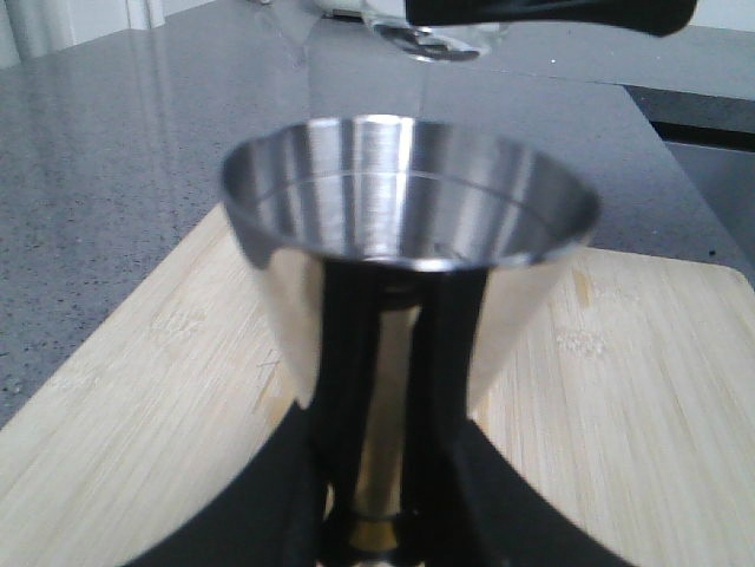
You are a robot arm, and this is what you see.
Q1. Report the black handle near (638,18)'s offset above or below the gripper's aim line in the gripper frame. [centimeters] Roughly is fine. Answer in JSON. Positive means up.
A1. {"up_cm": 8}

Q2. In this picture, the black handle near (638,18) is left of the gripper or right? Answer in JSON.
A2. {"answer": "right"}

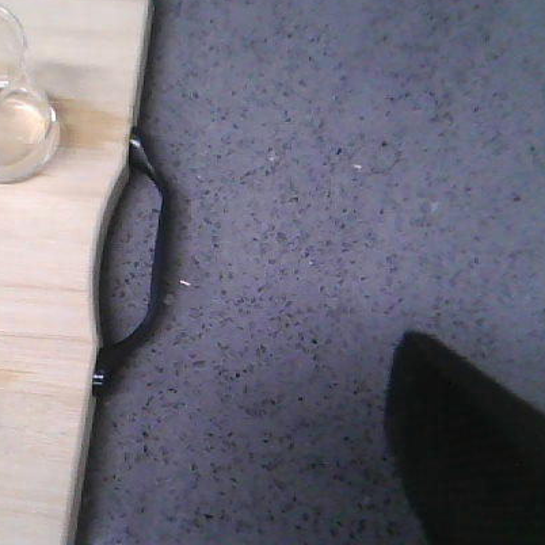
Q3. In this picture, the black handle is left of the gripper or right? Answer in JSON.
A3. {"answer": "left"}

